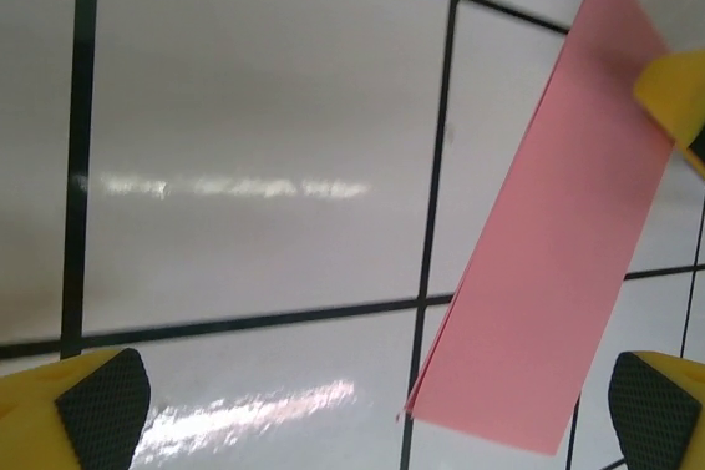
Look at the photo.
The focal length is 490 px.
The lateral offset of the pink paper sheet located at [502, 377] from the gripper fingertips is 4.9 cm right.
Moving straight along its axis, the tool tip reaches the level of the pink paper sheet located at [502, 377] after 7.1 cm.
In gripper coordinates, the vertical delta from the gripper's pointing axis to the pink paper sheet located at [502, 377] is 7.7 cm down.
